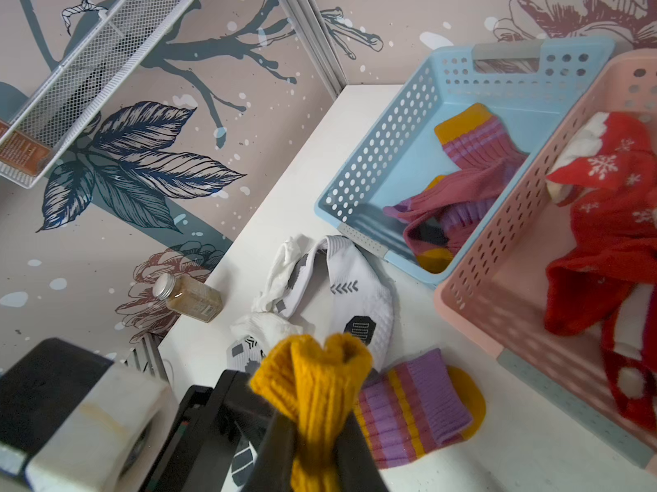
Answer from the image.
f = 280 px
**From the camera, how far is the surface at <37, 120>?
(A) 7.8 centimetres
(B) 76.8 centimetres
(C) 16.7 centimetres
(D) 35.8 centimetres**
D

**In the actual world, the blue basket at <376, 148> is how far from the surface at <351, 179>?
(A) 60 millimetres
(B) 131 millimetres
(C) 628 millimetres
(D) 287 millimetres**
A

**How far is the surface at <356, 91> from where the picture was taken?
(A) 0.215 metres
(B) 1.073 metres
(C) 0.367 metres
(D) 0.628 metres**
D

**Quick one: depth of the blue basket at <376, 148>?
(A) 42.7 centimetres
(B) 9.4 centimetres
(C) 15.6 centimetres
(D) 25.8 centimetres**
A

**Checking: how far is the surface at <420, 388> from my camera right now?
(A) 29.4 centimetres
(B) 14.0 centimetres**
A

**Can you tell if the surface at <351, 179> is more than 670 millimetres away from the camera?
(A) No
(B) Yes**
A

